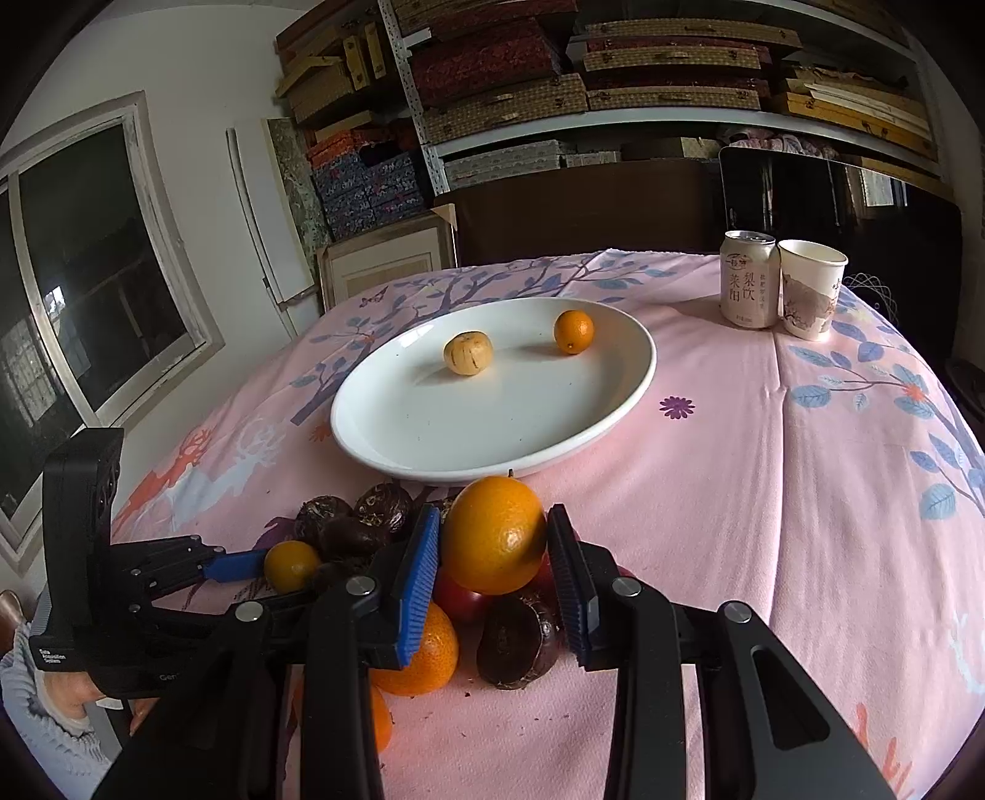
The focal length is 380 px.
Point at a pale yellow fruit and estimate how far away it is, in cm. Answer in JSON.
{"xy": [470, 351], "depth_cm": 31.0}
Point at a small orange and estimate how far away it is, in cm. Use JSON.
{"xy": [572, 328], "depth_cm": 31.0}
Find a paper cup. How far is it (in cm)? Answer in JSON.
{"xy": [801, 279], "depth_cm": 23.7}
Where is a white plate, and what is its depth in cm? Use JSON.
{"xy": [408, 418], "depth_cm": 30.1}
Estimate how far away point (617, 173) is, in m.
0.900
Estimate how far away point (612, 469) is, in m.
0.220
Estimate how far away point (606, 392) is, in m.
0.264
